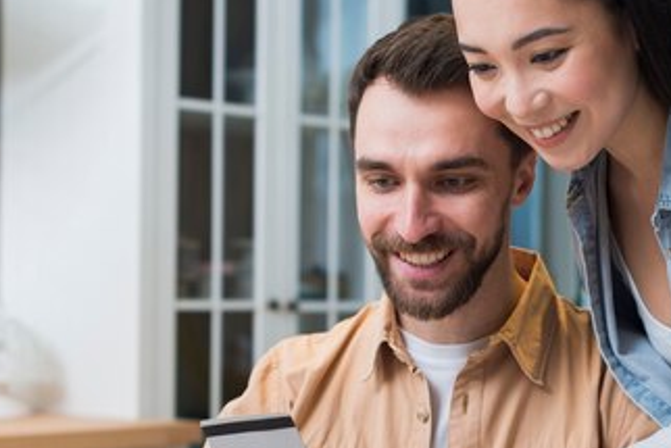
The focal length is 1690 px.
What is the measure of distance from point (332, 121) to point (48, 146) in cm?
67

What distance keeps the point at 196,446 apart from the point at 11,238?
0.65m

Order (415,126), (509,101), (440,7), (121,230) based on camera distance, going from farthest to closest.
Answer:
(440,7)
(121,230)
(415,126)
(509,101)

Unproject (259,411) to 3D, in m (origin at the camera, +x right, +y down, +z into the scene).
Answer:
(-0.08, 0.21, 1.88)

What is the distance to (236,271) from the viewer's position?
148 inches

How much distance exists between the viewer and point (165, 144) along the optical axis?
355cm

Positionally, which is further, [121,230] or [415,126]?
[121,230]

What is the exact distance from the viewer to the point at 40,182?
367 cm

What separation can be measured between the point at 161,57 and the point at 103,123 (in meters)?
0.18

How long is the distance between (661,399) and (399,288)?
345 millimetres

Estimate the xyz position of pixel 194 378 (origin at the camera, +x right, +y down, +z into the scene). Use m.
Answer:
(-0.30, 0.33, 3.64)

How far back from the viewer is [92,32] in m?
3.59

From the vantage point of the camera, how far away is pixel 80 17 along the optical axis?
3.61 meters

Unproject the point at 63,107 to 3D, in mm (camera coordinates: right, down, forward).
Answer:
(-574, -246, 3629)

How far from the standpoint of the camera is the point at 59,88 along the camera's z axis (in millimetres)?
3635

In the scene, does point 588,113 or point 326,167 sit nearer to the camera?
point 588,113

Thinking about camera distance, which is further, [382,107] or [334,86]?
[334,86]

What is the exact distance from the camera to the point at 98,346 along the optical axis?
355 centimetres

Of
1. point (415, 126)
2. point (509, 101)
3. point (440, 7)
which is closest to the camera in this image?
point (509, 101)

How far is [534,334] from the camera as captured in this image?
1855 millimetres

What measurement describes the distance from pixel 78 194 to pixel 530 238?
116 cm

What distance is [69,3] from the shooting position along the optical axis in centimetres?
363

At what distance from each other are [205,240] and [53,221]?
12.7 inches
